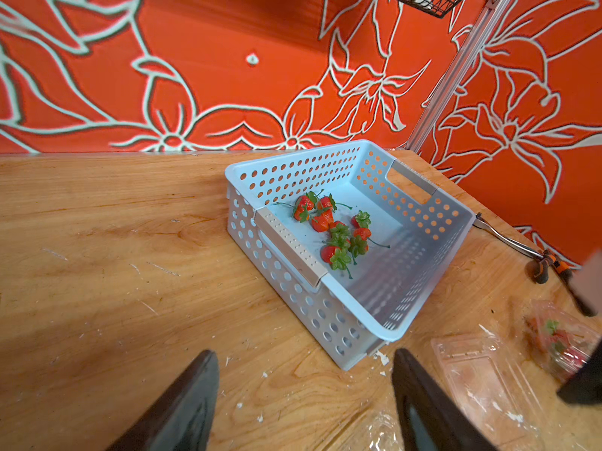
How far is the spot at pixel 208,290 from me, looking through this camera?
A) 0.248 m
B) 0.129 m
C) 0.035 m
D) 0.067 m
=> A
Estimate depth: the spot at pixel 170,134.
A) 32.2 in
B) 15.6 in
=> B
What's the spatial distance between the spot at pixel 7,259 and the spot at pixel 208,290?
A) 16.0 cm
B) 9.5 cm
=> A
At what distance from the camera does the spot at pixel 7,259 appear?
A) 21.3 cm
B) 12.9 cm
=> A
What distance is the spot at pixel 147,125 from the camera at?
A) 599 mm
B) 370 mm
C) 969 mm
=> B
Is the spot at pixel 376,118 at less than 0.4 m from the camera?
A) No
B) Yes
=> A
